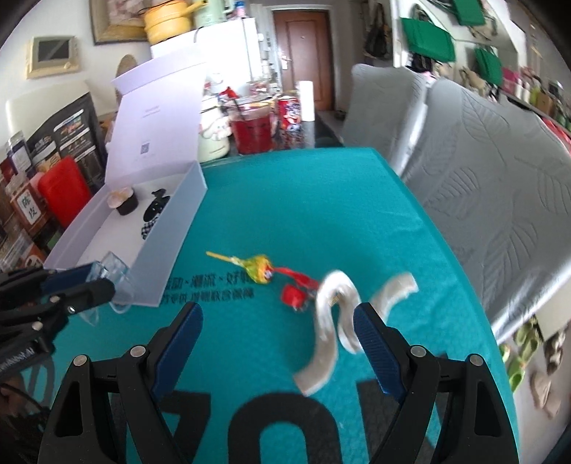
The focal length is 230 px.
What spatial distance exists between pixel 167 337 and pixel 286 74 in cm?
403.0

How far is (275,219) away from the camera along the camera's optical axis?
0.927ft

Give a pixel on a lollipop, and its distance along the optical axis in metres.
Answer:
(259, 273), 0.204 metres

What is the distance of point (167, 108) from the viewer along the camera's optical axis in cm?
33.0

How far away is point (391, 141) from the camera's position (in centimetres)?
59.2

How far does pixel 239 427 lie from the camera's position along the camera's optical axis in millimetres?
117

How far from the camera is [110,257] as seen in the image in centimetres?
13.2

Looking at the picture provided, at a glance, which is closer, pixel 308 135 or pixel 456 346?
pixel 456 346

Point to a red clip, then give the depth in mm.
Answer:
(294, 295), 185 mm

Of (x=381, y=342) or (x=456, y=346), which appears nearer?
(x=381, y=342)

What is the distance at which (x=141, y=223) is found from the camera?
309mm

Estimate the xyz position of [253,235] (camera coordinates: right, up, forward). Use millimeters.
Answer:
(-38, -4, 266)

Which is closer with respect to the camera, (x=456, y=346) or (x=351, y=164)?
(x=456, y=346)

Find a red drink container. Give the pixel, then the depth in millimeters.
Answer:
(252, 134), 409 millimeters

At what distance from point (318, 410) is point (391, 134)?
0.69m

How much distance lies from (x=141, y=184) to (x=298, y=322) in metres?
0.36

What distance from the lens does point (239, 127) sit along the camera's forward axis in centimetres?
40.3

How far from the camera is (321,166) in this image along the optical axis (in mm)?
355

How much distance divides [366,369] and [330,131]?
0.56 metres

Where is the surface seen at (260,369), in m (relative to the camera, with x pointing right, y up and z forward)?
(-0.019, -0.108, 0.153)
